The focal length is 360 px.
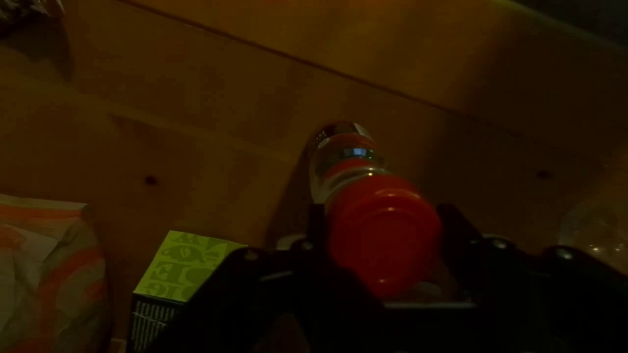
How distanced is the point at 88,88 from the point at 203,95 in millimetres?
81

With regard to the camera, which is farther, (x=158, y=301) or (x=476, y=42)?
(x=476, y=42)

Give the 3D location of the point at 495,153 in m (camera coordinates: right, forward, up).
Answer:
(0.148, 0.299, 0.021)

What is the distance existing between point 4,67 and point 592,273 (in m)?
0.351

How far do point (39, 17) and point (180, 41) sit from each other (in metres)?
0.092

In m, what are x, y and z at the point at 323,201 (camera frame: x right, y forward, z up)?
(0.003, 0.180, -0.011)

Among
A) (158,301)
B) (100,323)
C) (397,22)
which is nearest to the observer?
(158,301)

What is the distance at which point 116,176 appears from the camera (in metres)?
0.287

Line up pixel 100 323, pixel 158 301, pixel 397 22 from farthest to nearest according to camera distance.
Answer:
pixel 100 323 → pixel 397 22 → pixel 158 301

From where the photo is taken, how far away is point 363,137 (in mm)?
234

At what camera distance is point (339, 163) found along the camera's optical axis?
0.657ft

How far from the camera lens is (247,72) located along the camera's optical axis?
0.263 metres

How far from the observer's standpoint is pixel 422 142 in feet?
0.956

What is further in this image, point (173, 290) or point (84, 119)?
point (84, 119)

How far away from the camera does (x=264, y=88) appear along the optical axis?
268mm

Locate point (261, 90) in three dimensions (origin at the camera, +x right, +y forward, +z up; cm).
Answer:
(-4.1, 26.9, 6.6)

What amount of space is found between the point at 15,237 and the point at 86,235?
0.145 ft

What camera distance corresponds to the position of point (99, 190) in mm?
291

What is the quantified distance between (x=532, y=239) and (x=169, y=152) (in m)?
0.329

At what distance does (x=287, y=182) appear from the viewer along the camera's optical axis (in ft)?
0.977

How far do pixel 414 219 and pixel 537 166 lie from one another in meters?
0.215

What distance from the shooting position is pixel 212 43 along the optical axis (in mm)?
254
